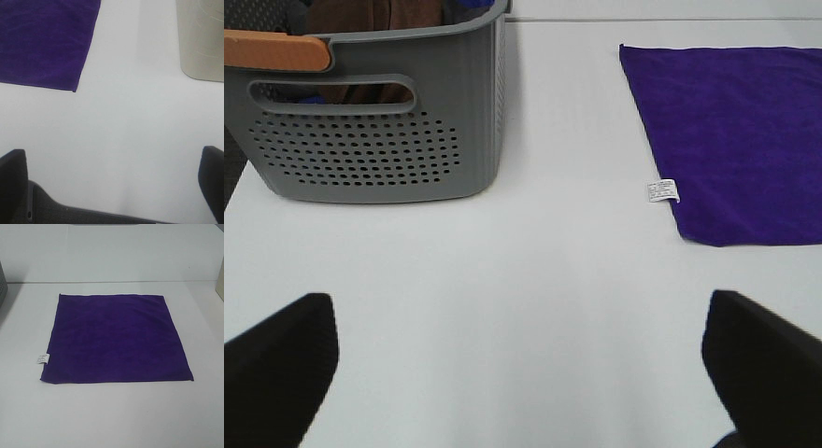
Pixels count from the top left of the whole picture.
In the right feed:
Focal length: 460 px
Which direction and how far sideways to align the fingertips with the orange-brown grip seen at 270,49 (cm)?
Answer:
left: 15.7
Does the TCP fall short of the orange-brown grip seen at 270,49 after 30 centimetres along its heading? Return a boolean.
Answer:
false
